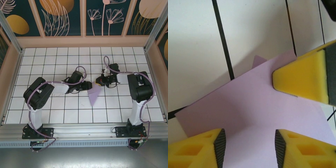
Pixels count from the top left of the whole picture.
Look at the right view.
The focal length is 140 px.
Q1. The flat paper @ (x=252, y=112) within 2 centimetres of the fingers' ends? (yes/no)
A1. no

